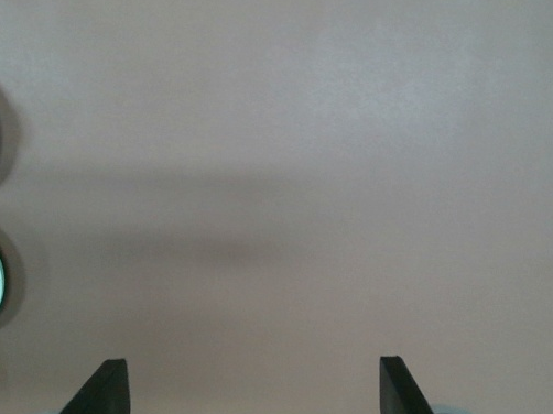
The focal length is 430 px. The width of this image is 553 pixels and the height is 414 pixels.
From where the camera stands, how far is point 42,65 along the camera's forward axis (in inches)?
22.28

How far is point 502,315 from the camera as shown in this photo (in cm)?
58.6

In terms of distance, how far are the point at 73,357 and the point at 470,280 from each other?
591mm

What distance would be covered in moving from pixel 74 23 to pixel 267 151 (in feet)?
0.983

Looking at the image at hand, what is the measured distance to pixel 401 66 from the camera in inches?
21.08

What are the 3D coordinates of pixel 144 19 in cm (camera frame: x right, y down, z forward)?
(-16.9, -24.1, 54.6)

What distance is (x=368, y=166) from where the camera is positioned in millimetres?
562

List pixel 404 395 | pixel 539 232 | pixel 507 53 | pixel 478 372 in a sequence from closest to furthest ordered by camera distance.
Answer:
1. pixel 404 395
2. pixel 507 53
3. pixel 539 232
4. pixel 478 372

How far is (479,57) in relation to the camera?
52.7 centimetres

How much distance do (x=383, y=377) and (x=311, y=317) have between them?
1.559 ft

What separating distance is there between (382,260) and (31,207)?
0.498 m

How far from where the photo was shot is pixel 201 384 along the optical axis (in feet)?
2.090

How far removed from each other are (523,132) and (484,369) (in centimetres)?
33.6

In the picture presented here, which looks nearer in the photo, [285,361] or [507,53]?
[507,53]

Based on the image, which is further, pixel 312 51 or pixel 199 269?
pixel 199 269

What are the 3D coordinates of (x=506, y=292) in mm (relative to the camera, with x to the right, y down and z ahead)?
(318, 118, 580)

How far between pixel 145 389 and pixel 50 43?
508 mm

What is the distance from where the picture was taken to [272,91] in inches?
21.73

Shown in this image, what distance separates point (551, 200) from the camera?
1.816ft

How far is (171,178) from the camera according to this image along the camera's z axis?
58.3cm

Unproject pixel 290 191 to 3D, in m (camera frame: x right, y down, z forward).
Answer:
(0.019, -0.021, 0.575)

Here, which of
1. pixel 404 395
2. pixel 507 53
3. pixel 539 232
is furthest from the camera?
pixel 539 232

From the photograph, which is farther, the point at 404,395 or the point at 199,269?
the point at 199,269
